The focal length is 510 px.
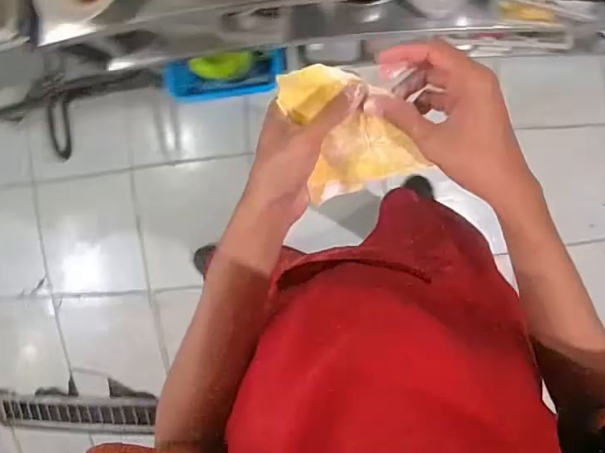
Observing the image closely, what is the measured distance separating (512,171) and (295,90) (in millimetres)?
193

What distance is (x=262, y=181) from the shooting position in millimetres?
416

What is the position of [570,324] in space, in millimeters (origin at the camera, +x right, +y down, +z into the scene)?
(221, 86, 378)

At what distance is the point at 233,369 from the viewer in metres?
0.44

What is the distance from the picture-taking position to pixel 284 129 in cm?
41.3

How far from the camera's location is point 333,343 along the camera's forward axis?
40.9cm

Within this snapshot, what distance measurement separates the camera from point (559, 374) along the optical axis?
1.385ft

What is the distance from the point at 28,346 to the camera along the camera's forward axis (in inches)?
66.03

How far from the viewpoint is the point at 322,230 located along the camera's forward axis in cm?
139.7

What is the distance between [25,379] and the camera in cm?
168.4

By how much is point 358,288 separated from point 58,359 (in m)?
1.59

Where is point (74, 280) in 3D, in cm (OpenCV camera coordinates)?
(-79.8, 19.2, 164.5)

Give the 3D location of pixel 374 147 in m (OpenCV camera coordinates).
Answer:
(0.061, -0.067, 0.426)

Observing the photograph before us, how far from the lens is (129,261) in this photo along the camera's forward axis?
165.2 cm
